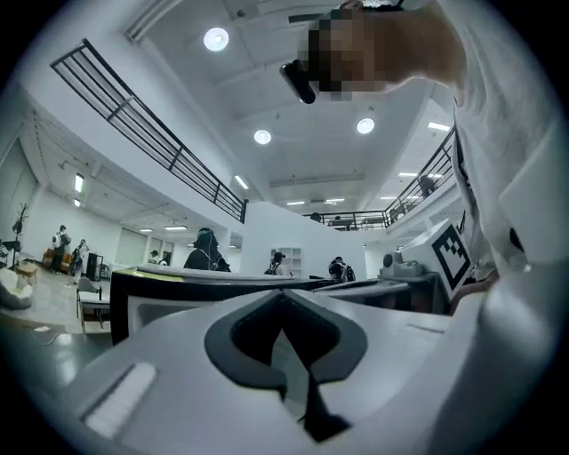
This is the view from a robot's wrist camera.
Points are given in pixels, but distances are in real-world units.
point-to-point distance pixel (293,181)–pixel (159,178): 6.18 m
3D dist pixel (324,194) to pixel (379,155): 3.78 m
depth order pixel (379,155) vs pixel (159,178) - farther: pixel (379,155)
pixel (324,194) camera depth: 7.89 m
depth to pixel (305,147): 5.06 m
